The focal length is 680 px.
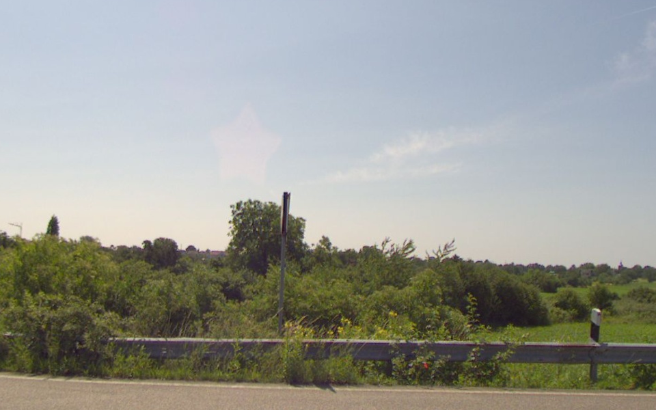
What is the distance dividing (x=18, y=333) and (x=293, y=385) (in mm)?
4549

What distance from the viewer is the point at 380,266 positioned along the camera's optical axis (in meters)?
65.5

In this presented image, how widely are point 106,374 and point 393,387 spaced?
407 centimetres

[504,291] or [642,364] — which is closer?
[642,364]

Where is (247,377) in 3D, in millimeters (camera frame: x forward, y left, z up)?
(9363, 1136, -2337)

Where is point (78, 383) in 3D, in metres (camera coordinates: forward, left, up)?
(8.52, 3.32, -2.28)

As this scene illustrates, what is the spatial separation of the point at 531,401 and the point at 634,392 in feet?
6.73

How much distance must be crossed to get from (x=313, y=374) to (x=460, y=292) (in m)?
64.2

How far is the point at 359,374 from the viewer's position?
959cm

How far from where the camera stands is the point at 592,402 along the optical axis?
864 centimetres

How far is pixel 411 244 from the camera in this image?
6569 cm

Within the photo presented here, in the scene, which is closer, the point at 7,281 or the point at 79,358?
the point at 79,358

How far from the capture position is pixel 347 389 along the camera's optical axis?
8.75 metres

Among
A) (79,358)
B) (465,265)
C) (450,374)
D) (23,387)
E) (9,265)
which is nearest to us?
(23,387)

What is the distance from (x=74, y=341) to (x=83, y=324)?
0.95 ft

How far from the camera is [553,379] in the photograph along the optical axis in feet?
36.3

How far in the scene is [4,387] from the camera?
320 inches

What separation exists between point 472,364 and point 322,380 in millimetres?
2514

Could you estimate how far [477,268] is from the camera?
74.9 meters

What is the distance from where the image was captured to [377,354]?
1012 centimetres

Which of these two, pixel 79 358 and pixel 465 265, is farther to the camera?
pixel 465 265

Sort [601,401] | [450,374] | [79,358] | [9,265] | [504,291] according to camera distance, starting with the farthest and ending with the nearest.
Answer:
[504,291]
[9,265]
[450,374]
[79,358]
[601,401]

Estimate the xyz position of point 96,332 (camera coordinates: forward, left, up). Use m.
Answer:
(9.72, 3.46, -1.82)
